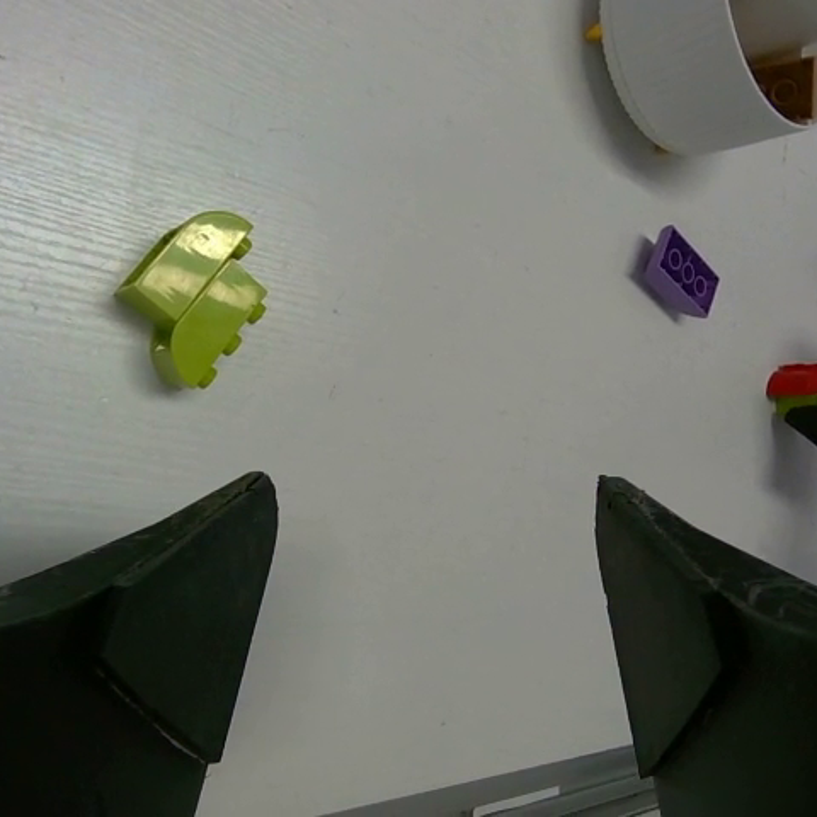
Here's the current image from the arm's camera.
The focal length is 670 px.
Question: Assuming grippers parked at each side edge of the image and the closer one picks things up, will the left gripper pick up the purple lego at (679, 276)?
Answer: no

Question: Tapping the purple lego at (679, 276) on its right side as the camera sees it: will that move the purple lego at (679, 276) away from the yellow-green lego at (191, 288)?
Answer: no

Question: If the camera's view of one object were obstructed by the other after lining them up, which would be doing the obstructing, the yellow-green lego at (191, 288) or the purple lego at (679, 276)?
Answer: the yellow-green lego

